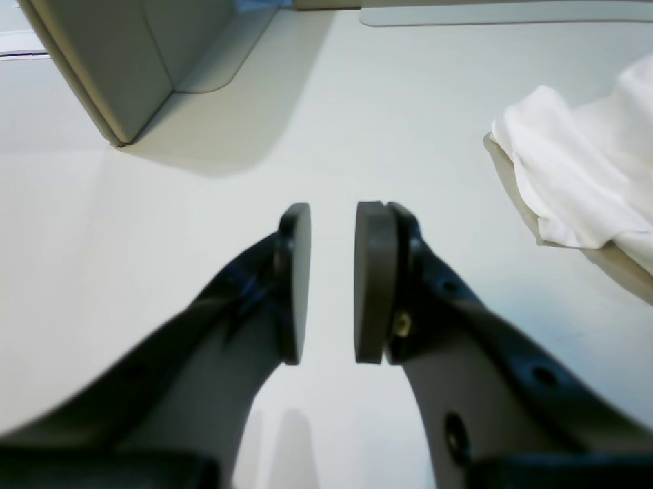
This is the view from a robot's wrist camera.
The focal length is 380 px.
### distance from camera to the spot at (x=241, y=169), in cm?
around 35.5 cm

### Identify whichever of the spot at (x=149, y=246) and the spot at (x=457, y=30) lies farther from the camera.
the spot at (x=457, y=30)

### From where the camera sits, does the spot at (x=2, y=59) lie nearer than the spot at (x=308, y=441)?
no

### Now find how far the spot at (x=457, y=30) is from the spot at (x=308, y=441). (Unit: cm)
around 52.5 cm

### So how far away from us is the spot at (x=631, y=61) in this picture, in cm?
around 39.9 cm

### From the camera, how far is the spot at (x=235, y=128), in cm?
around 40.0 cm

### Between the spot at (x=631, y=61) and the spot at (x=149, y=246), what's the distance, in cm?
around 53.3 cm

